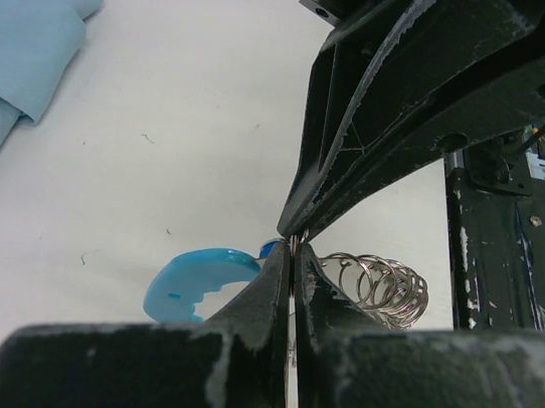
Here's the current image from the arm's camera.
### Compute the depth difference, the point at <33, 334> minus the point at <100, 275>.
-278 mm.

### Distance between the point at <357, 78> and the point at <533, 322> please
296 mm.

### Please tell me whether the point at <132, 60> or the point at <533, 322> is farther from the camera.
The point at <132, 60>.

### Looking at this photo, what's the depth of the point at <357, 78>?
144 mm.

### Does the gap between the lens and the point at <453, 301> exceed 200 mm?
Yes.

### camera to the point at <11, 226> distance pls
330 mm.

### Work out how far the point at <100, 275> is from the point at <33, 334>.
304 mm.

